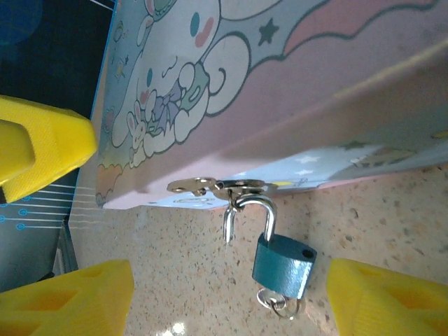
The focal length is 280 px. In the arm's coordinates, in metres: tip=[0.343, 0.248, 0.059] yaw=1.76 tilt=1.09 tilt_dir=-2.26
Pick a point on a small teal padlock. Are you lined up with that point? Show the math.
Small teal padlock: at (283, 266)
Spot straight below the gripper: (283, 269)
Offset right in the picture ≈ 0.000 m
Offset up in the picture ≈ 0.001 m
Picture right, in the arm's axes = (cos(yaw), sin(yaw)) = (cos(1.76), sin(1.76)) = (-0.188, 0.982)
Picture up, in the arm's axes = (-sin(yaw), cos(yaw)) = (-0.982, -0.188)
Move = offset right · picture right + offset up · picture up = 0.000 · (-0.188, 0.982) + 0.001 · (-0.982, -0.188) = (-0.001, 0.000) m
New position = tip + move = (0.343, 0.248) + (-0.001, 0.000) = (0.342, 0.248) m
Distance to move = √((-0.001)² + 0.000²) = 0.001 m
Lined up (within 0.02 m)? 0.001 < 0.02, so yes
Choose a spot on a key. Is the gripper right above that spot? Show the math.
Key: at (276, 303)
Spot straight below the gripper: (283, 269)
Offset right in the picture ≈ -0.024 m
Offset up in the picture ≈ -0.018 m
Picture right, in the arm's axes = (cos(yaw), sin(yaw)) = (cos(1.76), sin(1.76)) = (-0.188, 0.982)
Picture up, in the arm's axes = (-sin(yaw), cos(yaw)) = (-0.982, -0.188)
Move = offset right · picture right + offset up · picture up = -0.024 · (-0.188, 0.982) + (-0.018) · (-0.982, -0.188) = (0.022, -0.020) m
New position = tip + move = (0.343, 0.248) + (0.022, -0.020) = (0.365, 0.228) m
Distance to move = √(0.022² + (-0.020)²) = 0.030 m
Lined up (within 0.02 m)? 0.030 ≥ 0.02, so no
